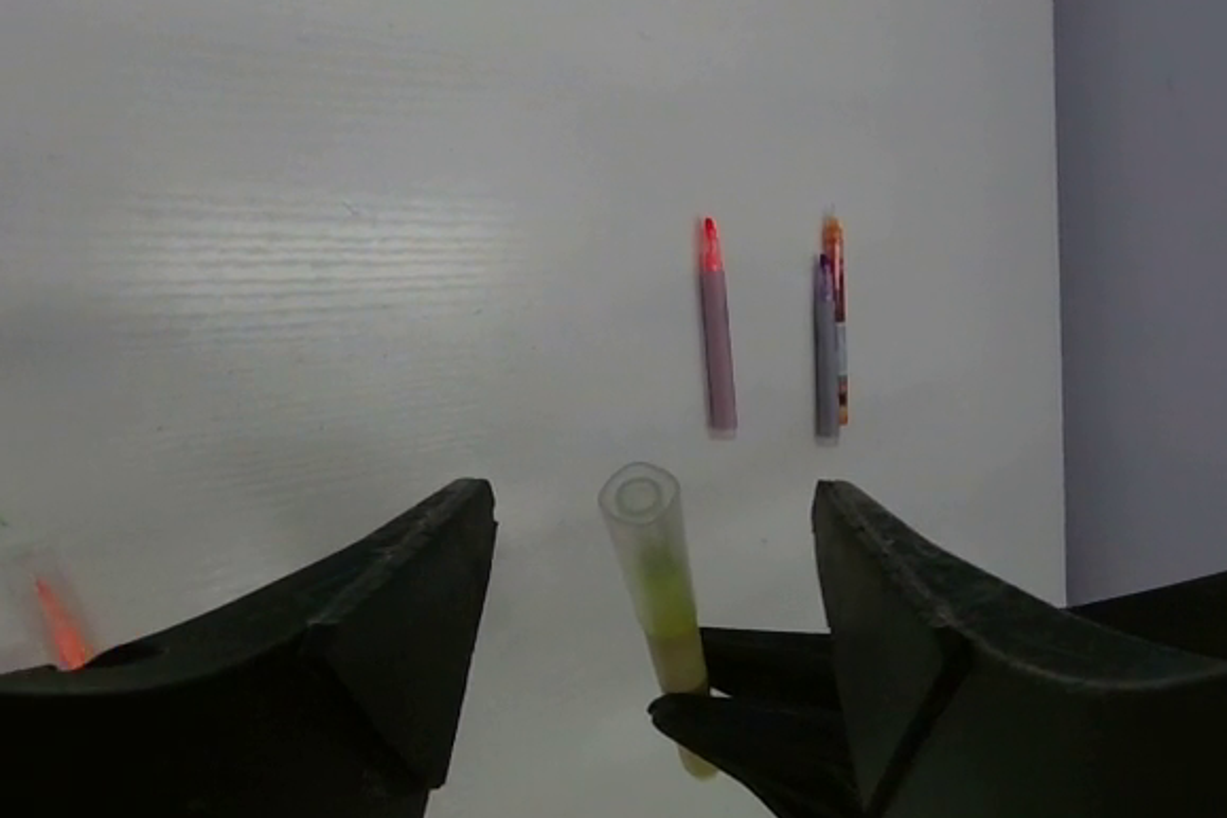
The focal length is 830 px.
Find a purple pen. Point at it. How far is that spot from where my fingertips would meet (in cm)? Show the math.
Where the fingertips would meet: at (651, 492), depth ≈ 14.9 cm
Purple pen: at (713, 268), depth ≈ 39.1 cm
Forward = object depth − fingertip depth = 39.1 − 14.9 = 24.2 cm
Right of the fingertips ≈ 1.9 cm
Down from the fingertips ≈ -7.9 cm
Straight-line distance = √(forward² + right² + down²) = √(24.2² + 1.9² + (-7.9)²) = 25.5 cm
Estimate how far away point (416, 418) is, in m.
0.295
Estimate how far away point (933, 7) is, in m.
0.530
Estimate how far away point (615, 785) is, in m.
0.368
